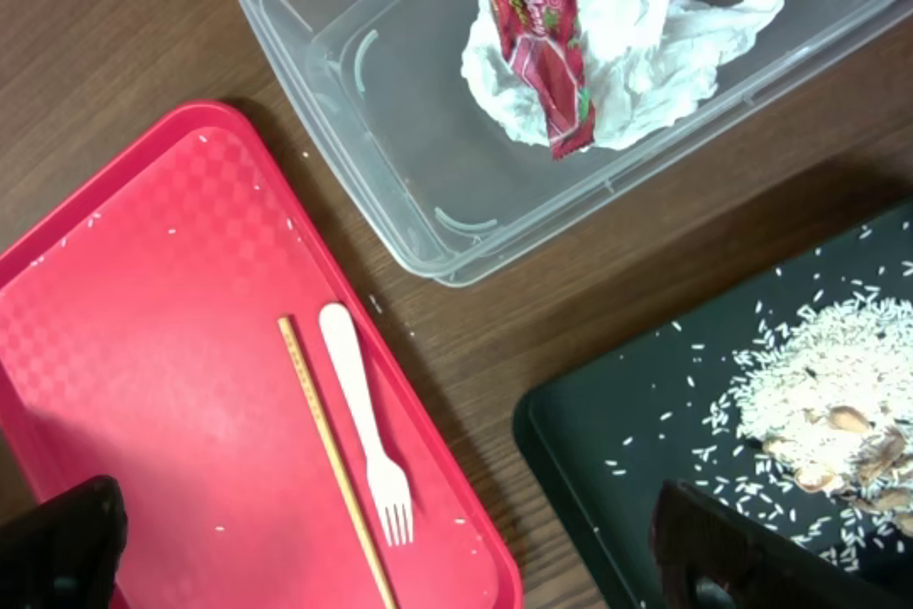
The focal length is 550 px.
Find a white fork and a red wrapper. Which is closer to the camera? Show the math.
White fork: pixel (386, 479), depth ≈ 35.7 cm
Red wrapper: pixel (548, 43), depth ≈ 29.2 cm
Comparison: 29.2 < 35.7
Answer: red wrapper
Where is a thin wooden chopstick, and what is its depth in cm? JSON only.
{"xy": [284, 320], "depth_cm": 37.3}
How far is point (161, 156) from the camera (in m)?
0.395
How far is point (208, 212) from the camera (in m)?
0.388
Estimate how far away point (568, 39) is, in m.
0.290
